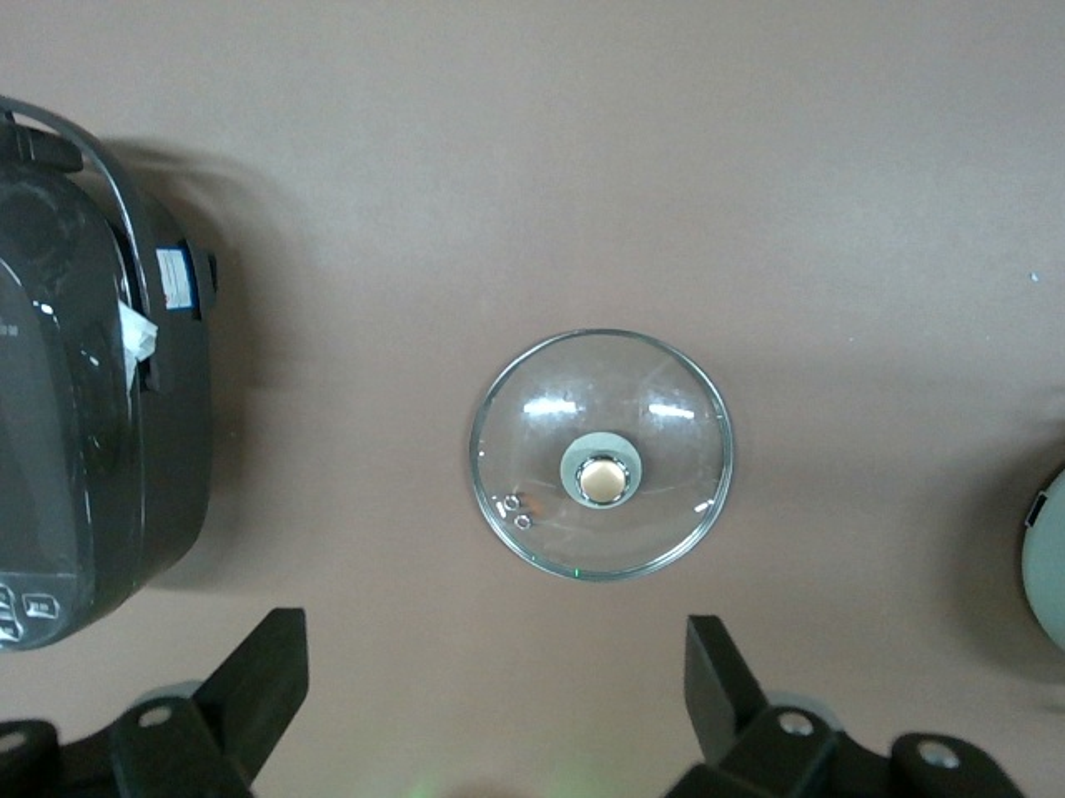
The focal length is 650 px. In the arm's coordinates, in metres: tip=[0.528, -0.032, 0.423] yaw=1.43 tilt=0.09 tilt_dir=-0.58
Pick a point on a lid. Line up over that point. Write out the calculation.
Lid: pixel (601, 441)
Spot straight below the gripper: (544, 396)
Gap right in the image ~ 0.051 m
Gap up in the image ~ -0.037 m
Image right, in the arm's axes = (cos(yaw), sin(yaw)) = (cos(1.43), sin(1.43)) = (0.140, 0.990)
Image up, in the arm's axes = (-sin(yaw), cos(yaw)) = (-0.990, 0.140)
Move = gap right * image right + gap up * image up = 0.051 * (0.140, 0.990) + (-0.037) * (-0.990, 0.140) = (0.044, 0.045) m
Goal = tip + move = (0.528, -0.032) + (0.044, 0.045) = (0.572, 0.013) m
Length of the move = sqrt(0.044**2 + 0.045**2) = 0.063 m
Lined up before the move (within 0.02 m)? 0.063 >= 0.02, so no
